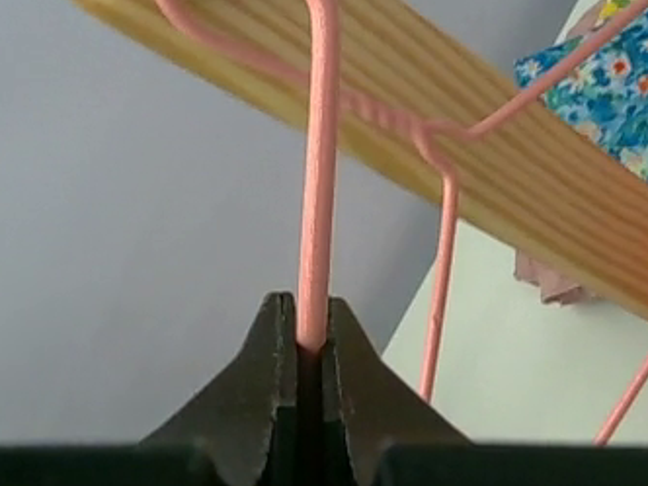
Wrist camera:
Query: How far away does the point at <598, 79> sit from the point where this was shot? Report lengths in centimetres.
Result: 65.3 centimetres
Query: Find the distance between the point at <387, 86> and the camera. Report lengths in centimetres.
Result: 20.9 centimetres
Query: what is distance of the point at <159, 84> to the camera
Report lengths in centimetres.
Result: 73.3 centimetres
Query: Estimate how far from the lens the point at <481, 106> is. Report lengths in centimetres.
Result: 23.1 centimetres
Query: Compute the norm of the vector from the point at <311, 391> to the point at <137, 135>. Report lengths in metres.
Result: 0.674 metres
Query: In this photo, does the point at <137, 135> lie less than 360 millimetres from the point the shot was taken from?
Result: no
